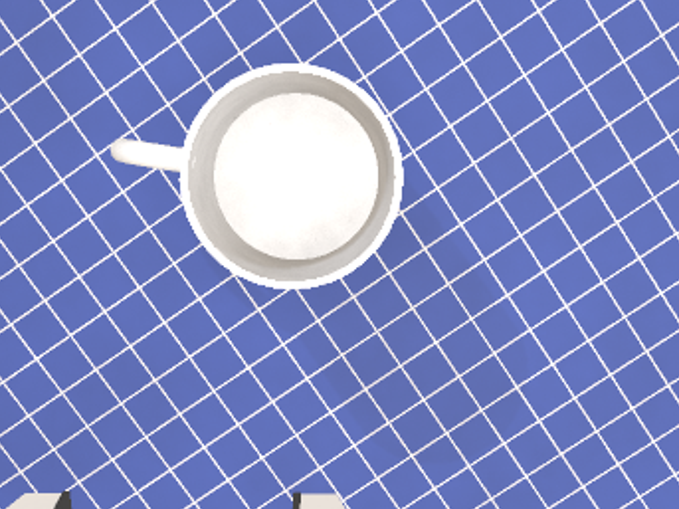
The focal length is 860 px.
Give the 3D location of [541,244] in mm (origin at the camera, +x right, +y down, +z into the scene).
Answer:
(103, -5, 442)

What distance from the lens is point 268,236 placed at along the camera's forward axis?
434 mm

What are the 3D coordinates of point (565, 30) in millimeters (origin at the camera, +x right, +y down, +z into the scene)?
(111, -109, 433)

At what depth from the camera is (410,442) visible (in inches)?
17.71

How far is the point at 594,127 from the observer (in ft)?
1.435

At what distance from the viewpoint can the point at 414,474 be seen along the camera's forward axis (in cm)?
45.1

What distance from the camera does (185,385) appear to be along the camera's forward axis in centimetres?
44.3

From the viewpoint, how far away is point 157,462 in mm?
447

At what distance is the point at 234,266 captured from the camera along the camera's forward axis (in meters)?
0.343

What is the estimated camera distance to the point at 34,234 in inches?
17.09
